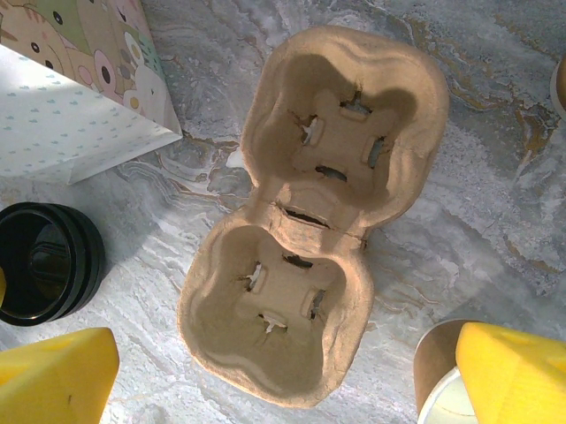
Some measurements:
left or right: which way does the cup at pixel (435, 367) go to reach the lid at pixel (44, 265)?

left

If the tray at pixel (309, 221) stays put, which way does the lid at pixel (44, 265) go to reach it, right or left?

right

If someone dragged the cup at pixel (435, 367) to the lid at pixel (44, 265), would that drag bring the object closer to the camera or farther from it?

farther

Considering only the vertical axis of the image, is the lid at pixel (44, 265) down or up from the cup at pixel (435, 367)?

up

